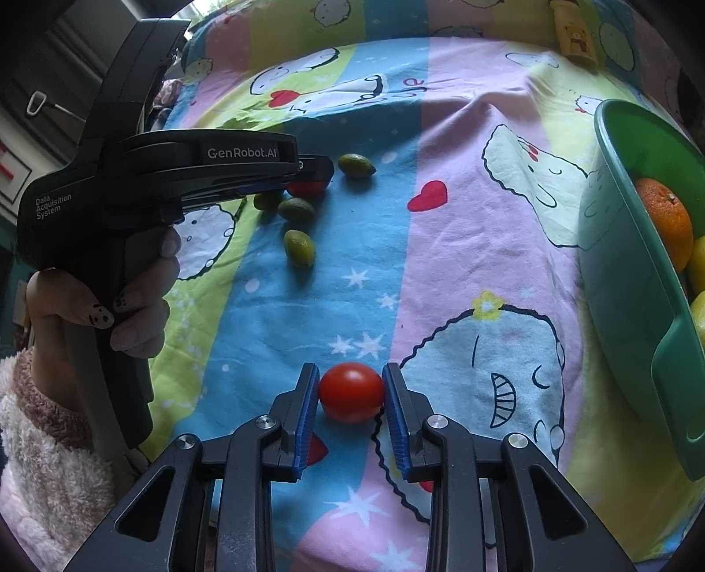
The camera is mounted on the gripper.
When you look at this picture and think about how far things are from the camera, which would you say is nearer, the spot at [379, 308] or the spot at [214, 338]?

The spot at [379, 308].

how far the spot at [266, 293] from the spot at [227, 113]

14.3 inches.

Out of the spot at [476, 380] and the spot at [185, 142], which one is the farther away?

The spot at [476, 380].

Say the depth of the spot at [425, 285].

5.4 inches.

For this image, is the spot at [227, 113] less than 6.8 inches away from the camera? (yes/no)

No.

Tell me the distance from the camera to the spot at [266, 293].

6.7 inches.

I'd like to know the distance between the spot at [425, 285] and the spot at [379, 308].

1.1 inches.

